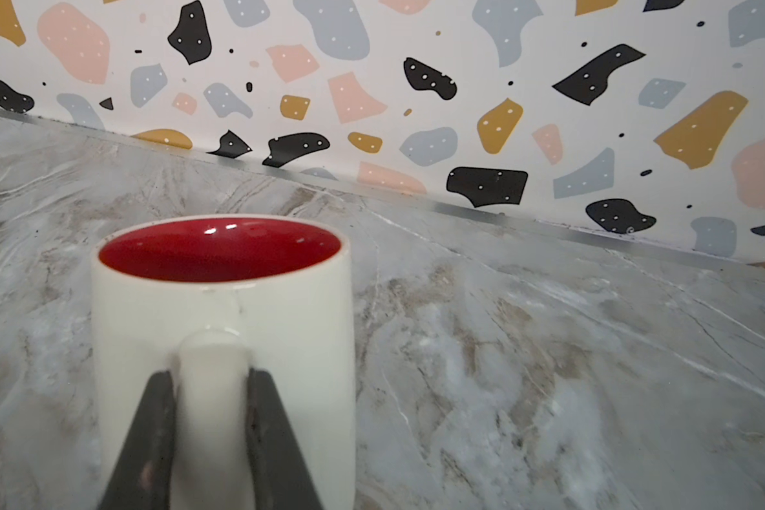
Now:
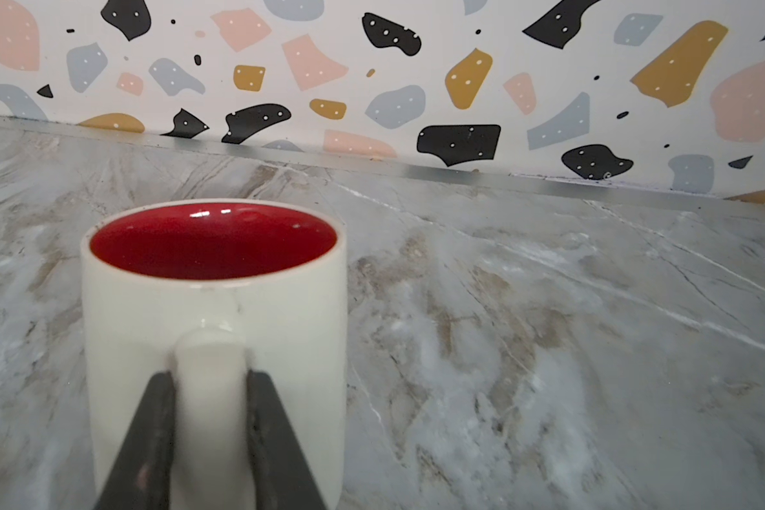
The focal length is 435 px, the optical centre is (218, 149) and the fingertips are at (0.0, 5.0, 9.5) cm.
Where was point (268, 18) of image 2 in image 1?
[317, 55]
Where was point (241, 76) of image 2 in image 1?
[287, 105]
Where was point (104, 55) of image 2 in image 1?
[165, 76]
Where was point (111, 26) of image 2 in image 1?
[175, 51]
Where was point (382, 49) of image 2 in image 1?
[420, 91]
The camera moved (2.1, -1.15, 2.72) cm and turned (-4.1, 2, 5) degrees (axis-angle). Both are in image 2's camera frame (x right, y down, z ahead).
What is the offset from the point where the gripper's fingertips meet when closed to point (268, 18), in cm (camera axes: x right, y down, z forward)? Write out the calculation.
Same point in image 1: (317, 55)
Lens distortion: small
Without the rotation = (317, 55) rotated by (4.1, -2, -5) degrees = (293, 15)
Disparity in x = 293 − 268 = 25 px
Pixels from centre = 293 − 218 = 75 px
Depth = (focal length × move right − pixels from centre × move ahead) ÷ disparity = (435 × 2.1 − 75 × 2.72) ÷ 25 = (913.5 − 204) ÷ 25 = 709.5 ÷ 25 = 28.4 cm
Right of the camera ≈ 3.3 cm
Down from the camera ≈ -8.0 cm
From the fingertips = (right, down, depth) − fingertips = (3.3, -8.0, 28.4) − (0.0, 5.0, 9.5) = (3.3, -13.0, 18.9) cm
Between the fingers? no
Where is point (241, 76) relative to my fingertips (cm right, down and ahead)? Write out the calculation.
Same point in image 1: (287, 105)
Lens distortion: small
Without the rotation = (287, 105) rotated by (4.1, -2, -5) degrees = (267, 68)
Disparity in x = 267 − 241 = 26 px
Pixels from centre = 267 − 218 = 49 px
Depth = (focal length × move right − pixels from centre × move ahead) ÷ disparity = (435 × 2.1 − 49 × 2.72) ÷ 26 = (913.5 − 133.28) ÷ 26 = 780.22 ÷ 26 = 30.0 cm
Right of the camera ≈ 1.6 cm
Down from the camera ≈ -4.7 cm
From the fingertips = (right, down, depth) − fingertips = (1.6, -4.7, 30.0) − (0.0, 5.0, 9.5) = (1.6, -9.7, 20.5) cm
Between the fingers? no
